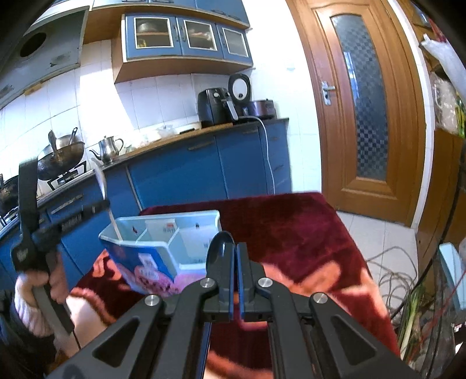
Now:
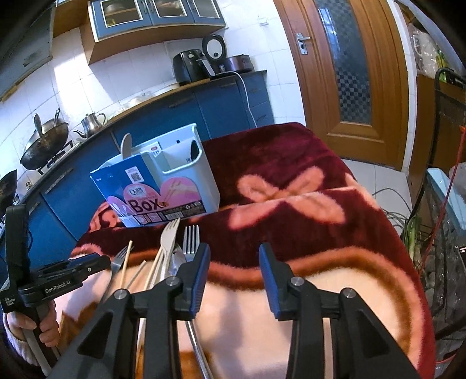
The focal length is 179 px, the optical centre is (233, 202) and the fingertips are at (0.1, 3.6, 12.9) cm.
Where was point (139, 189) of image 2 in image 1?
[152, 273]
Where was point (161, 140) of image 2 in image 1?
[179, 219]
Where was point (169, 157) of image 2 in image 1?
[186, 238]
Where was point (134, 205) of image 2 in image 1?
[145, 282]
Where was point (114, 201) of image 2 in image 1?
[123, 269]
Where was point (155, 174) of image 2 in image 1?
[170, 266]
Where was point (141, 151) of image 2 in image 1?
[156, 229]
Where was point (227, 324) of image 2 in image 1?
out of view
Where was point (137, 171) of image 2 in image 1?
[151, 259]
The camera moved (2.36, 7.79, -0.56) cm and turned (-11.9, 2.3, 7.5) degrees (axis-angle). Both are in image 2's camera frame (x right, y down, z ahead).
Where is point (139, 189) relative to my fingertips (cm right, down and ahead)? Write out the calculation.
In image 1: (152, 273)
Lens distortion: too large to triangulate
Estimated depth ≈ 21.6 cm
Right of the camera ≈ -12.5 cm
Down from the camera ≈ -1.8 cm
Offset = (right, down, depth) - fingertips = (-12.5, -1.8, 21.6) - (0.1, 3.6, 12.9) = (-12.6, -5.4, 8.7) cm
Would the fingertips close on that exact spot? no
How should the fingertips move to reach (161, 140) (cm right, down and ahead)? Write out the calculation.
In image 1: (179, 219)
Lens distortion: too large to triangulate
Estimated depth ≈ 24.3 cm
Right of the camera ≈ -10.9 cm
Down from the camera ≈ -9.3 cm
Offset = (right, down, depth) - fingertips = (-10.9, -9.3, 24.3) - (0.1, 3.6, 12.9) = (-11.0, -12.9, 11.4) cm
Would the fingertips close on that exact spot? no
